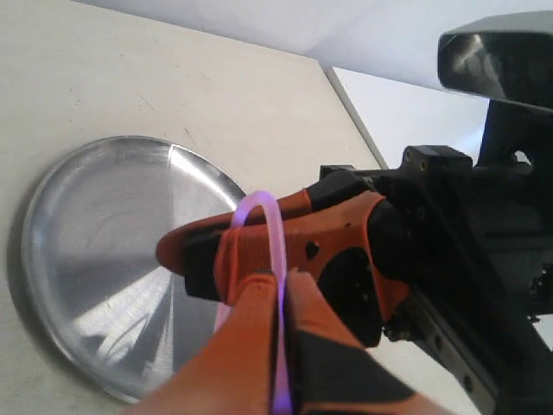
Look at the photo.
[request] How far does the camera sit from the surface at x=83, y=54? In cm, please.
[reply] Looks like 46.9 centimeters.
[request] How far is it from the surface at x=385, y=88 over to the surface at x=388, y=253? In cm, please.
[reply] Estimated: 89.5 centimeters.
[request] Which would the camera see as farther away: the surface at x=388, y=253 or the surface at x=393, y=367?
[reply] The surface at x=393, y=367.
